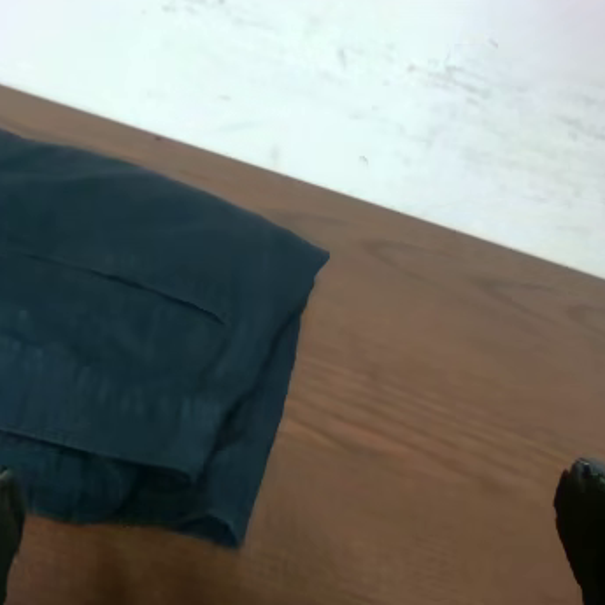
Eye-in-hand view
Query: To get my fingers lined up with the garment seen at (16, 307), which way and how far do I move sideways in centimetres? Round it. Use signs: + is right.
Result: -13
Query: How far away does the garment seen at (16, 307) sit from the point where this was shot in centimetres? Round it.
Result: 27
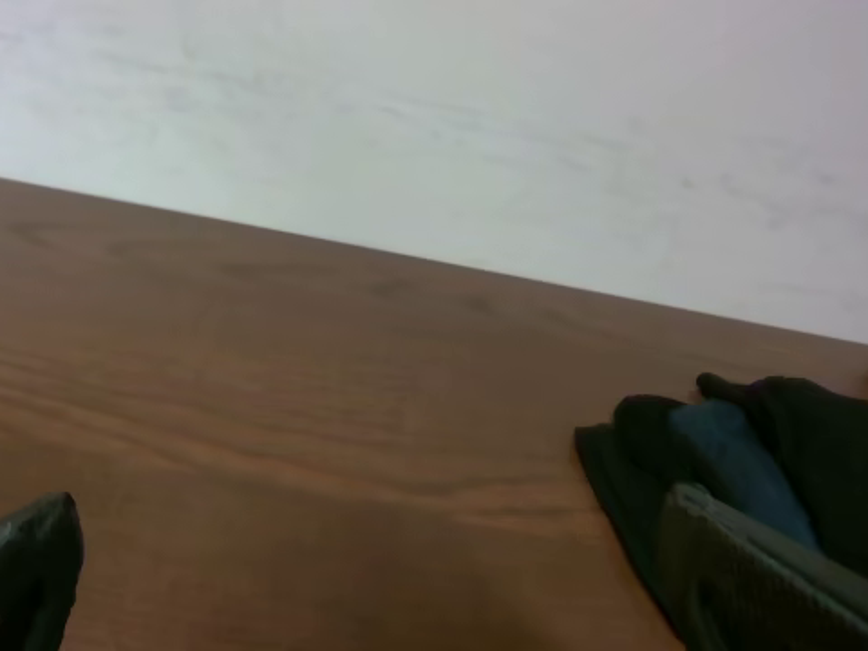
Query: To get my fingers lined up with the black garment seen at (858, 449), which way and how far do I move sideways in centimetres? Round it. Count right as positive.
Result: 32
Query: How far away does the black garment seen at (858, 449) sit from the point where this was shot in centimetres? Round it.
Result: 37
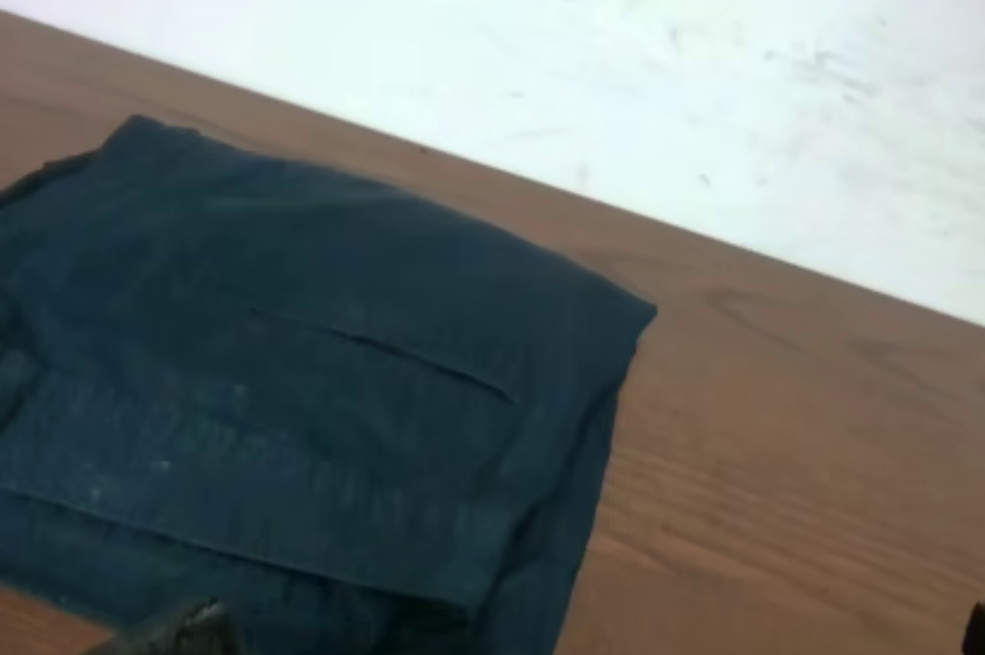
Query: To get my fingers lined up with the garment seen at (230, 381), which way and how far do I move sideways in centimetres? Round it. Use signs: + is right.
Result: -13
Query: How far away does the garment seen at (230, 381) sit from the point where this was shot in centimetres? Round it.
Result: 27
